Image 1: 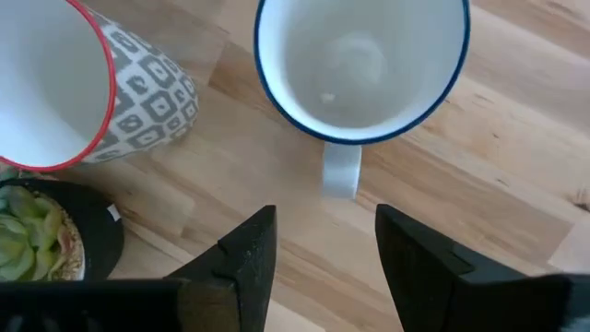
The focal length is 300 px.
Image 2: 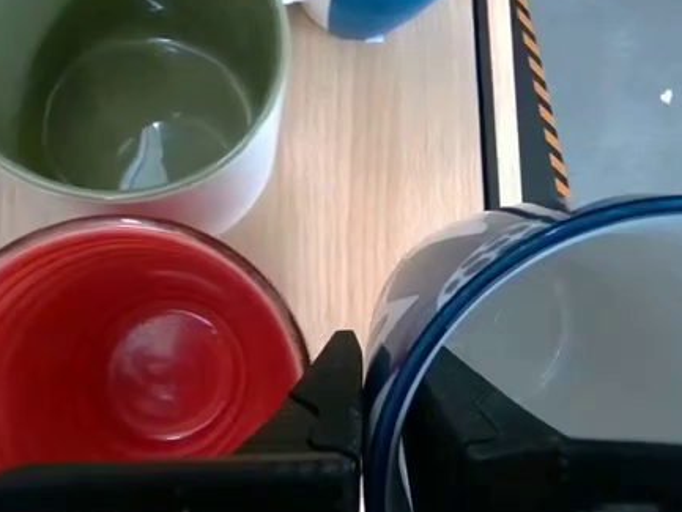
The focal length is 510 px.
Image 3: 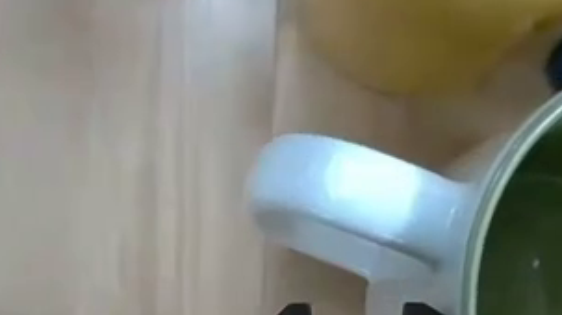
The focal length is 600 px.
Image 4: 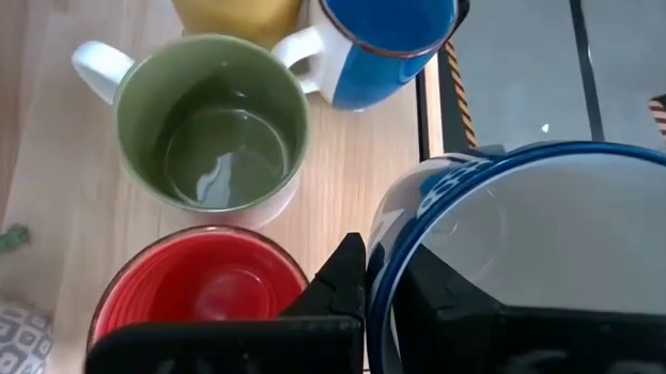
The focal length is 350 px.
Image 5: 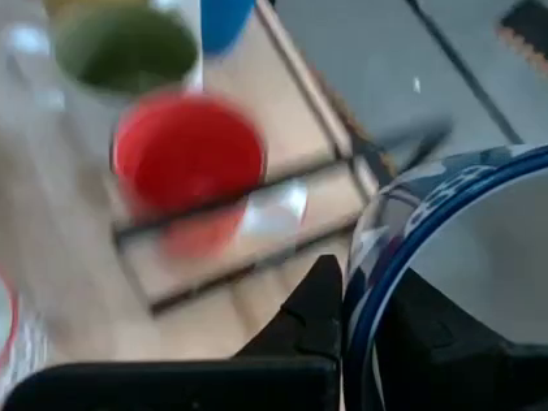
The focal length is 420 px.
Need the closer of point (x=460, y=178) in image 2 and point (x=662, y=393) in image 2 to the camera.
point (x=662, y=393) in image 2
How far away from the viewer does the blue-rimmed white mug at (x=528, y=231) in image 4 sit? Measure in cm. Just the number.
12
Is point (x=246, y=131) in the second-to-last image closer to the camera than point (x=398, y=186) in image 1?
No.
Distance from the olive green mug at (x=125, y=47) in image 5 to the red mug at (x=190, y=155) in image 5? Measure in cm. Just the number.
13
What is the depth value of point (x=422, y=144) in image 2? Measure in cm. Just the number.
28
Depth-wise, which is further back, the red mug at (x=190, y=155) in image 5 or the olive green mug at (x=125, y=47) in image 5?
olive green mug
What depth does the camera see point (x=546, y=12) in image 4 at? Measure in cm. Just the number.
172
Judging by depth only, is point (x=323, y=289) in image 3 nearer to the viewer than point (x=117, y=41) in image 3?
Yes.
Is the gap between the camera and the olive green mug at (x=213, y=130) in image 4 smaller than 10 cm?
No.
